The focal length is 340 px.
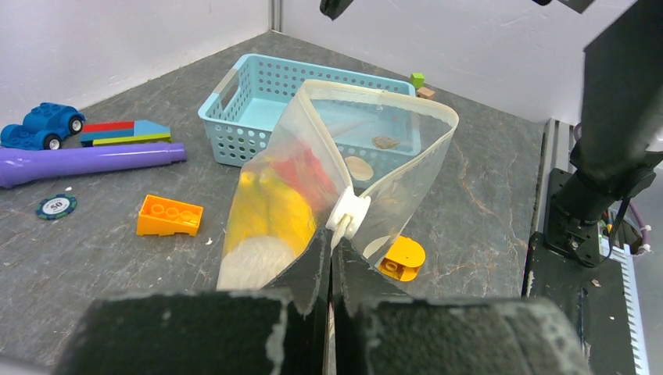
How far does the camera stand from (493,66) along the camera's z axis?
2.395ft

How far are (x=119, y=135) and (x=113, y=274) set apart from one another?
0.686ft

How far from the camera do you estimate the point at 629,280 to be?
436mm

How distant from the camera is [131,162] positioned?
1.477 ft

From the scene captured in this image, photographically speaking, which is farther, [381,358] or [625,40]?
[625,40]

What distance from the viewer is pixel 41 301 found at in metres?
0.325

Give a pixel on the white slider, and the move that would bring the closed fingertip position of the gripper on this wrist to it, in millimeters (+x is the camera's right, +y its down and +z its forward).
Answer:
[348,215], offset (6, -8, -15)

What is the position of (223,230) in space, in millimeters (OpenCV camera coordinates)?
(-139, 52, 411)

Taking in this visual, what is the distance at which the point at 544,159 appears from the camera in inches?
24.32

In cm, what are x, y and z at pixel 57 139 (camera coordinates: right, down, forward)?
(-39.0, -6.9, 46.7)

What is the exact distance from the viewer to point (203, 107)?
44.7cm

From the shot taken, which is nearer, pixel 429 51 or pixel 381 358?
pixel 381 358

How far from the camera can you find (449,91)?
808mm

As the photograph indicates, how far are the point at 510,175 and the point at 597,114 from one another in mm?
508

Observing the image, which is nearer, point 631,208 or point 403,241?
point 403,241

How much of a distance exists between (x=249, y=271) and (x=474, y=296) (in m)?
0.279

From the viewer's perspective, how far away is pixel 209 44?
0.750m

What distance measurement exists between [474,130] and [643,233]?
12.01 inches
